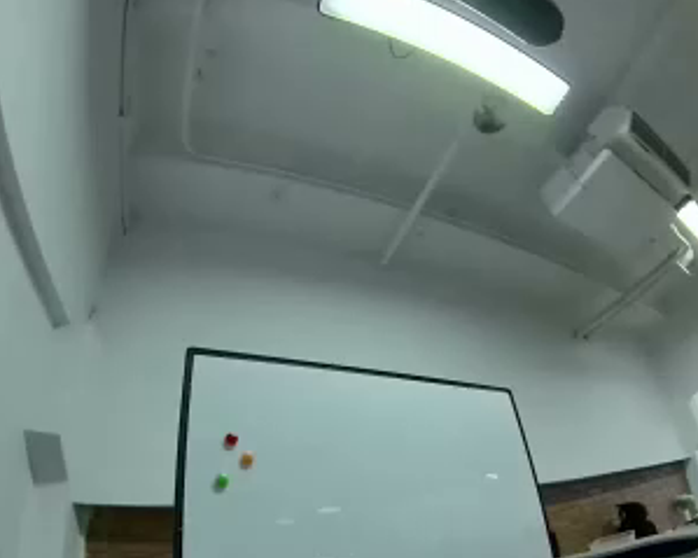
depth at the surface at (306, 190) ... 2.18 metres
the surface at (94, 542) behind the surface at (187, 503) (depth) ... 0.35 metres
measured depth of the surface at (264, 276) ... 2.10 metres
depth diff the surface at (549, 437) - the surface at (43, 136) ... 1.11 metres
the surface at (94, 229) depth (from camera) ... 1.52 metres
